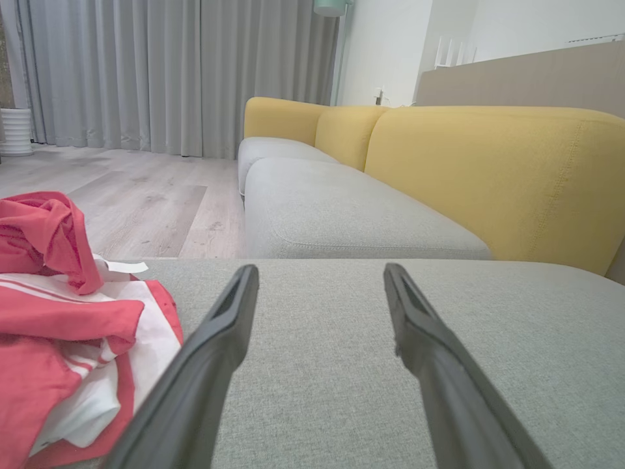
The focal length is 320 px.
Guess how far point 570,224 is from the lens. [cm] Tell me briefly.
About 69.7cm.
Check whether the distance from the camera to point 400,411 is below 30cm. Write 1 for yes and 0 for no.
1
In this picture, how far from the camera is point 264,219, in cm? Answer in a sentence.
It's roughly 77.6cm from the lens.
Determine whether point 96,105 is positioned farther from the camera than point 220,191. Write 1 for yes and 0 for no.
1
Could you check if point 392,38 is closer to the camera than 400cm? Write 1 for yes and 0 for no.
1
Estimate how far from the lens point 279,359 is. [cm] Answer in a sentence.
I'd say 25.1cm.
